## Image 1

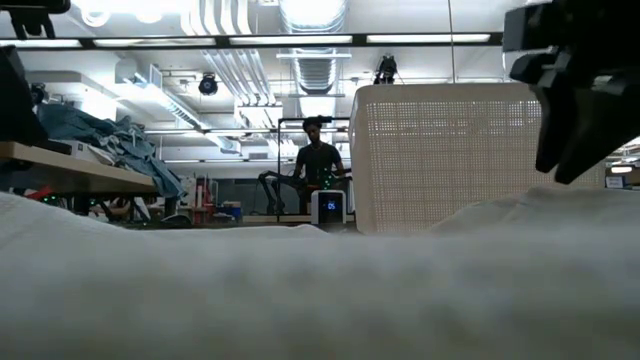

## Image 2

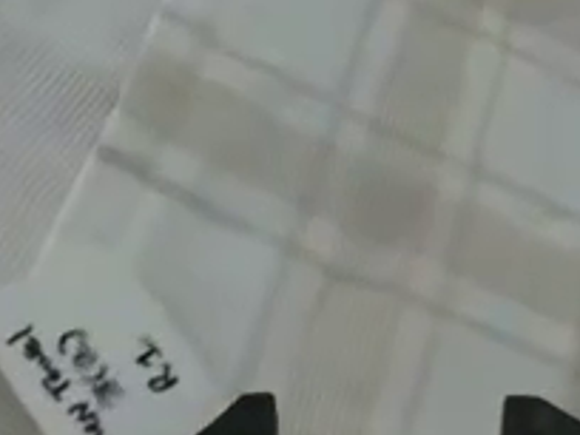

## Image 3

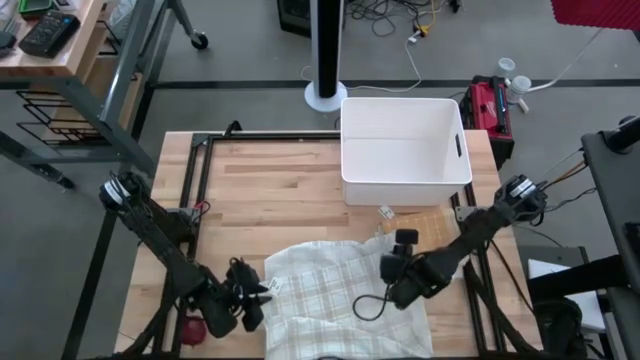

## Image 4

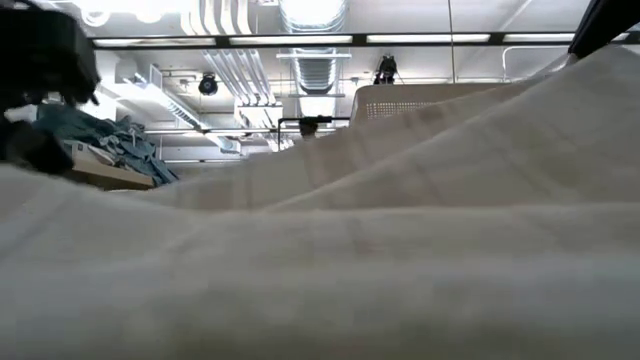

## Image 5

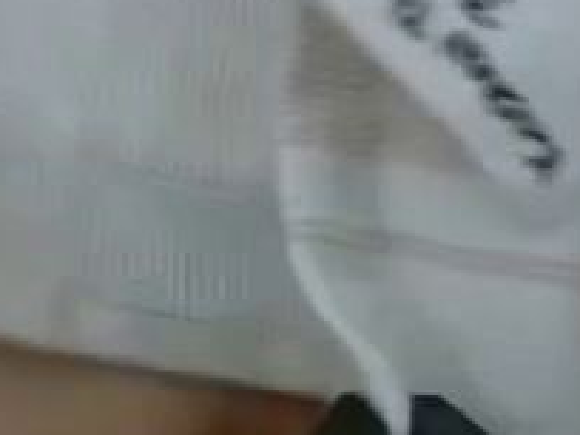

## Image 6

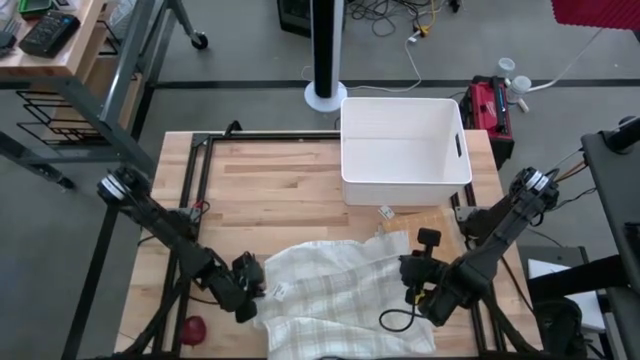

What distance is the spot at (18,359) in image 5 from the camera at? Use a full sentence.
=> The image puts the spot at (18,359) in image 5 at a depth of 11.2 centimetres.
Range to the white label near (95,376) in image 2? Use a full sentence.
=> Along the camera's viewing axis, the white label near (95,376) in image 2 is 17.4 centimetres out.
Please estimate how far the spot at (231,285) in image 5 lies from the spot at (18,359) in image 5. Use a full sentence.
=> Measured in 3D, the distance from the spot at (231,285) in image 5 to the spot at (18,359) in image 5 is 2.8 centimetres.
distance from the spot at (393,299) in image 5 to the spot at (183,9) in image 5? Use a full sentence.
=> The straight-line distance between the spot at (393,299) in image 5 and the spot at (183,9) in image 5 is 4.7 centimetres.
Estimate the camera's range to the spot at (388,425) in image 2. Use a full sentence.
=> The distance between the lens and the spot at (388,425) in image 2 is 19.0 centimetres.
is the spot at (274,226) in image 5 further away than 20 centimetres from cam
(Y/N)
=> N.
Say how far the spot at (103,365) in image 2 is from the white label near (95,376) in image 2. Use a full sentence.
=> Going straight from the spot at (103,365) in image 2 to the white label near (95,376) in image 2 covers 0.3 centimetres.
